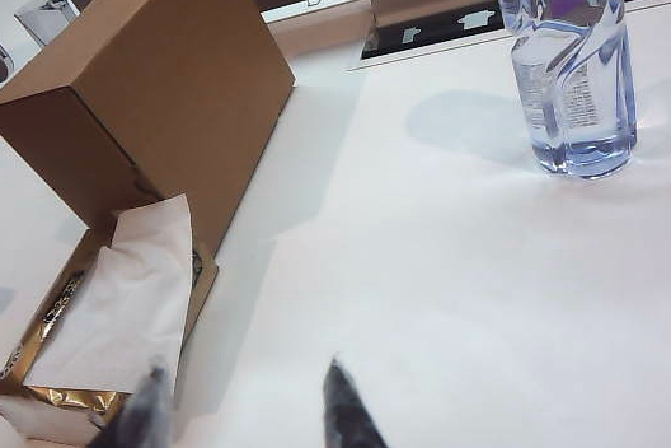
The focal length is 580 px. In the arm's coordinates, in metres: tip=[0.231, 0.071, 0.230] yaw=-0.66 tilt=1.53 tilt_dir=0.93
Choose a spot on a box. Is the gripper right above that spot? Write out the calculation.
Box: at (153, 102)
Going straight down, the gripper lands: below the picture
Error right in the picture ≈ -0.141 m
Error up in the picture ≈ 0.292 m
Picture right, in the arm's axes = (cos(yaw), sin(yaw)) = (cos(-0.66), sin(-0.66)) = (0.790, -0.613)
Picture up, in the arm's axes = (-sin(yaw), cos(yaw)) = (0.613, 0.790)
Move = error right × picture right + error up × picture up = -0.141 × (0.790, -0.613) + 0.292 × (0.613, 0.790) = (0.068, 0.317) m
Goal = tip + move = (0.231, 0.071) + (0.068, 0.317) = (0.299, 0.388) m
Length of the move = √(0.068² + 0.317²) = 0.324 m
Lined up (within 0.02 m)? 0.324 ≥ 0.02, so no
